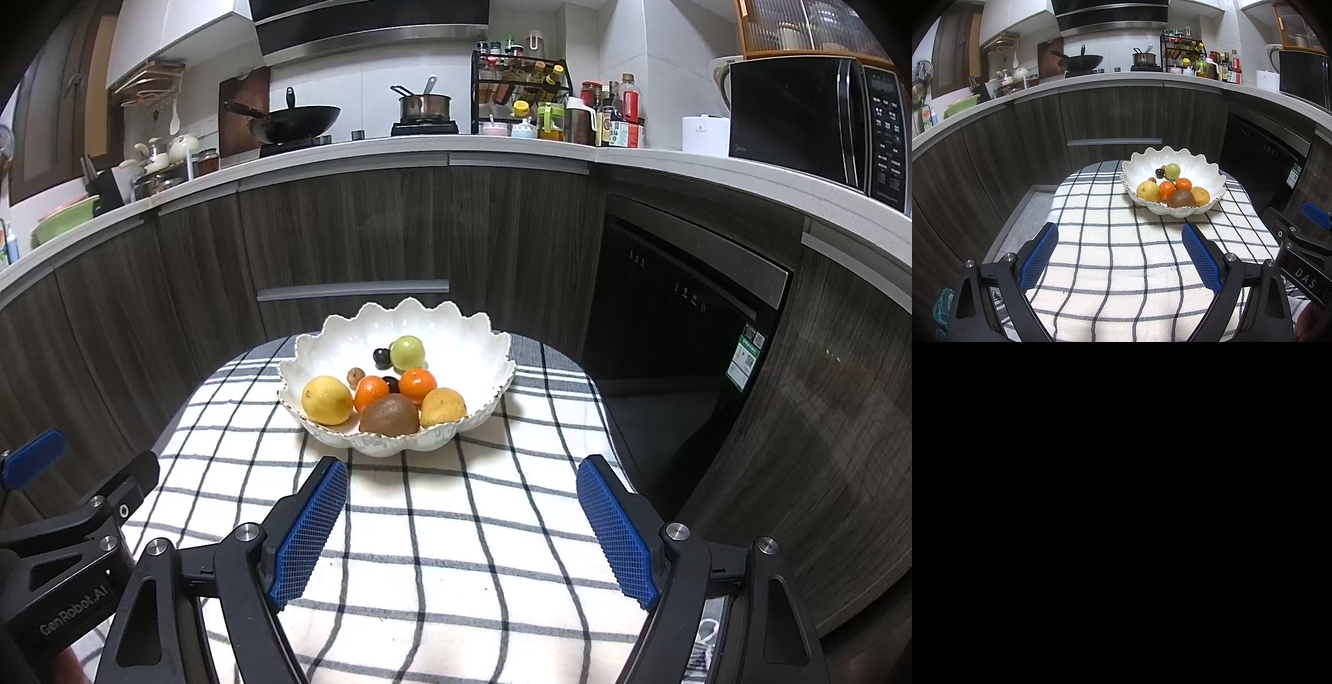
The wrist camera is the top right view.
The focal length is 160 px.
The brown kiwi near 1181,198 lies at roughly thirty-four centimetres from the camera.
The depth of the bottle rack near 1185,52 exceeds that of the yellow lemon near 1148,191 by fifty-four centimetres.
Judging by eye, the spot at pixel 1128,240 is thirty-two centimetres from the camera.
As the crow flies, the checked cloth near 1112,237 to the pot near 1144,58 is one hundred seven centimetres.
The estimated distance from the brown kiwi near 1181,198 to the white scalloped bowl near 1190,161 is twenty centimetres.
